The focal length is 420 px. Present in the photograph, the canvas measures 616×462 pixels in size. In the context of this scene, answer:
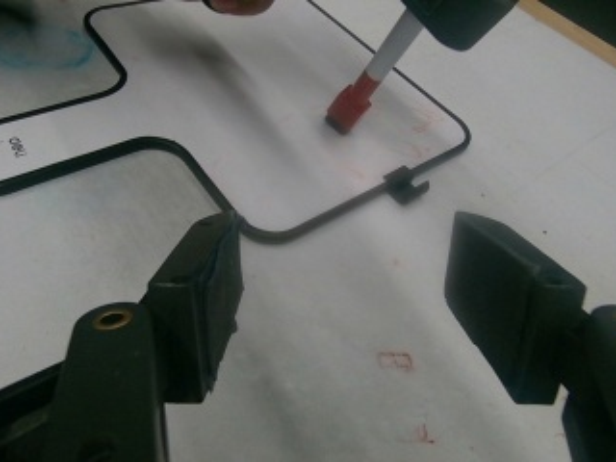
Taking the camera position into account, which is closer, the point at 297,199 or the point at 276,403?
the point at 276,403

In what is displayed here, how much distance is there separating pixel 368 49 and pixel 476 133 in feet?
0.315

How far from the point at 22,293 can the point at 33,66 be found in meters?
0.141

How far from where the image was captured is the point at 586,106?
1.007 feet

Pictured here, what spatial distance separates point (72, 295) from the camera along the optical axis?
15.5 cm

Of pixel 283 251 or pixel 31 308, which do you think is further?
pixel 283 251

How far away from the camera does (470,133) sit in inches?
10.22

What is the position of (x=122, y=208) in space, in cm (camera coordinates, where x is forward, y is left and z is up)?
(18.1, 8.0, 1.0)

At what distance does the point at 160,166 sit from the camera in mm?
198

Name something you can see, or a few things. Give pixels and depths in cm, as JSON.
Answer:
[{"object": "marker", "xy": [389, 52], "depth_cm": 18.7}]

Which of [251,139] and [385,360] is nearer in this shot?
[385,360]

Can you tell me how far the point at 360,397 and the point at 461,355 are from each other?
47 millimetres

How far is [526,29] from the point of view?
367 millimetres

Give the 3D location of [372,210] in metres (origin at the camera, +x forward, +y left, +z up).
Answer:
(0.206, -0.032, 0.010)

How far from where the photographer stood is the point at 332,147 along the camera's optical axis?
0.223m

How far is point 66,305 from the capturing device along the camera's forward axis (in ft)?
0.499

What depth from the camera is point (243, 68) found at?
251 millimetres

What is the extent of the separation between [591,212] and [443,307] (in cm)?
12.6
